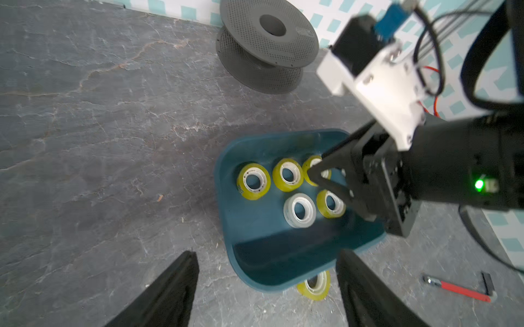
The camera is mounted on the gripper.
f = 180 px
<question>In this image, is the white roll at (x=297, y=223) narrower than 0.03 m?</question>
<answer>no</answer>
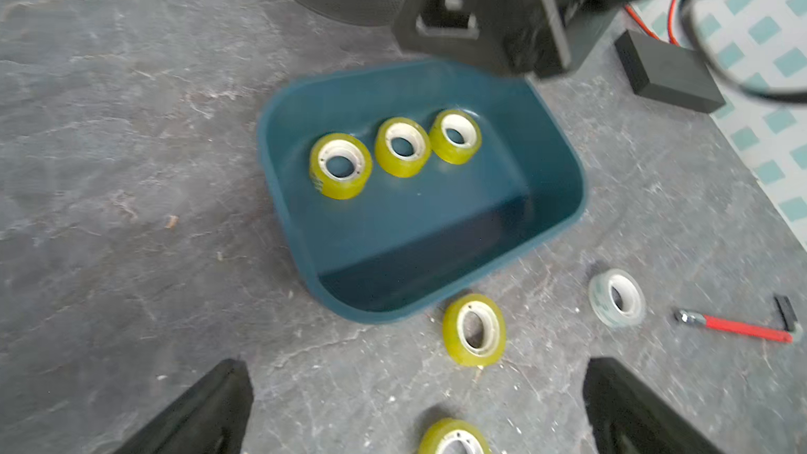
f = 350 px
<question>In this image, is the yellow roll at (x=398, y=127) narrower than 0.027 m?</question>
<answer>no</answer>
